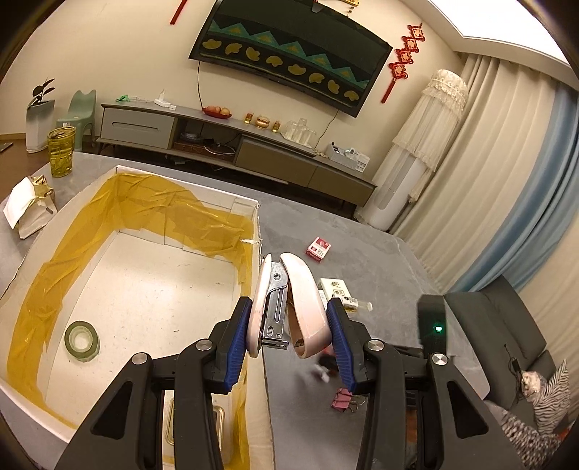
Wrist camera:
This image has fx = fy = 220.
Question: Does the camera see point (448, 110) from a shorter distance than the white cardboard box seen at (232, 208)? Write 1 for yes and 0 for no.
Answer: 0

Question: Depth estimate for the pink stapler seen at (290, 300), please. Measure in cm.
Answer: approx. 11.2 cm

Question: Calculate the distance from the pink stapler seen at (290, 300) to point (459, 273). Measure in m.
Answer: approx. 1.793 m

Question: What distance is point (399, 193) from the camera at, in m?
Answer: approx. 1.671 m

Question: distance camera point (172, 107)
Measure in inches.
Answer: approx. 43.9 in

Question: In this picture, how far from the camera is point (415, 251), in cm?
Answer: approx. 176.8 cm

